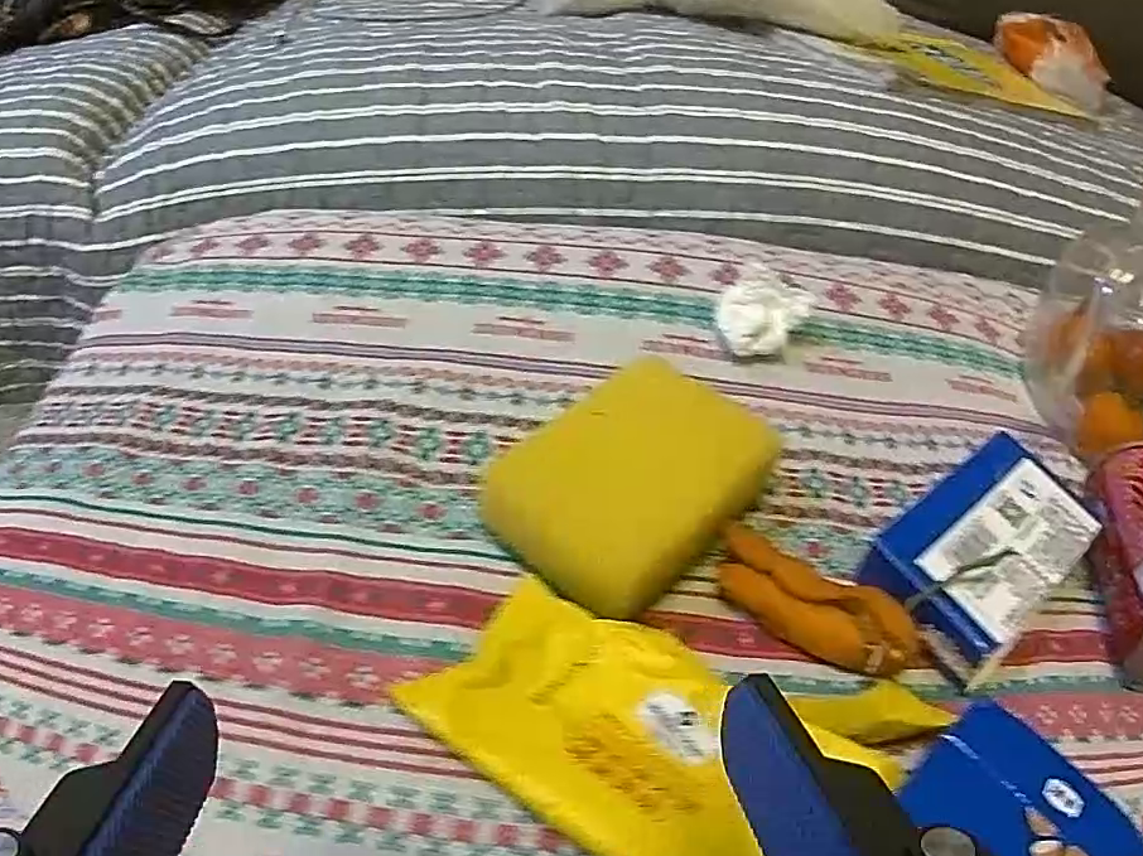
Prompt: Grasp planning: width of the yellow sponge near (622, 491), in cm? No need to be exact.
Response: 6 cm, roughly.

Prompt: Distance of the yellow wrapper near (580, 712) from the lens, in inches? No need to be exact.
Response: Looks like 8 in.

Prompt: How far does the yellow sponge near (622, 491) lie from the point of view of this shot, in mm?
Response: 226 mm or so.

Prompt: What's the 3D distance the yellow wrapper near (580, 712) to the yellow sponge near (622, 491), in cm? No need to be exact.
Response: My estimate is 7 cm.

